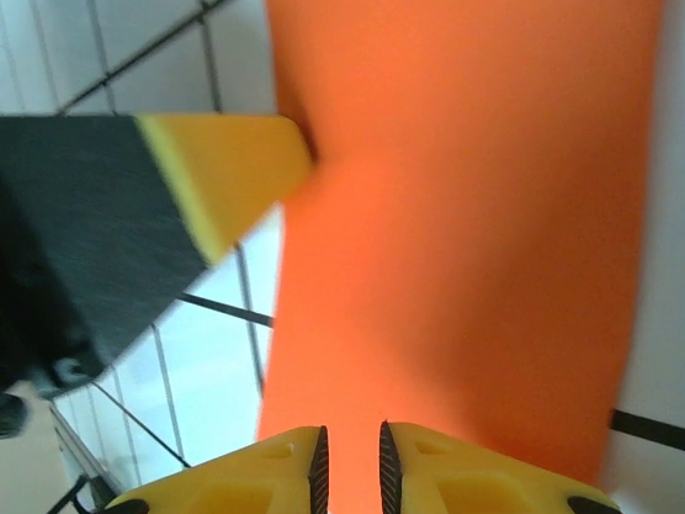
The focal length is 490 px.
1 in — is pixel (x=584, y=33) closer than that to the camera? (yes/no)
No
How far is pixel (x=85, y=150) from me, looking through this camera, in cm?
9.9 cm
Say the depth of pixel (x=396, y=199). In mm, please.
110 mm
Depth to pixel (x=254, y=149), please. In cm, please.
11.3 cm
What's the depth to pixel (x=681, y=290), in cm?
7.2 cm
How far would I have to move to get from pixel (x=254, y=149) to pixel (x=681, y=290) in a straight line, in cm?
8.8 cm
